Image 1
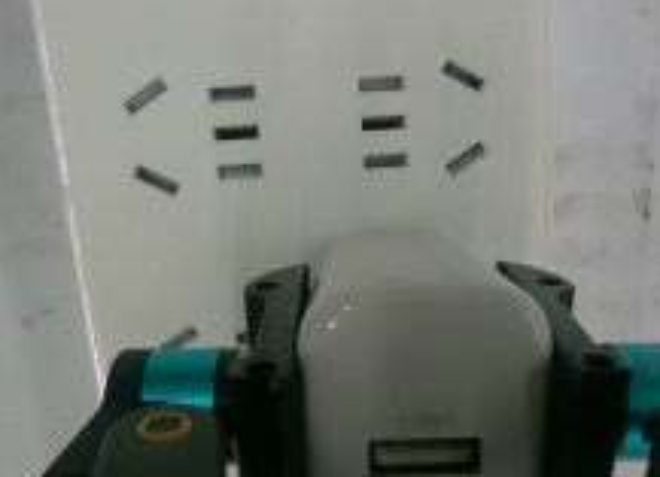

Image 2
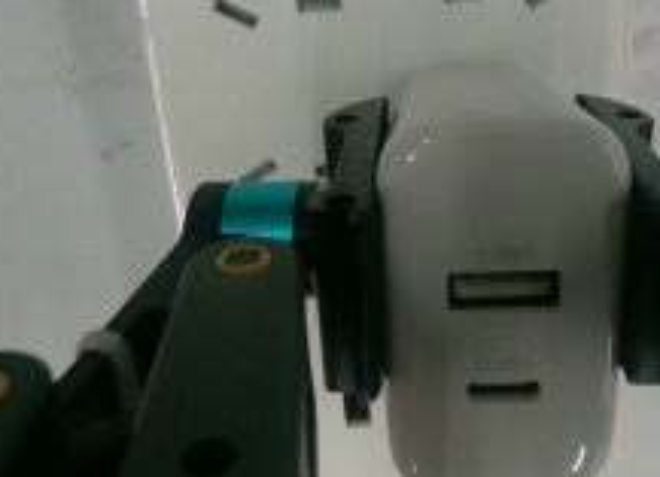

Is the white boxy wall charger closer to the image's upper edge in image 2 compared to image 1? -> yes
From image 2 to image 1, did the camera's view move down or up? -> up
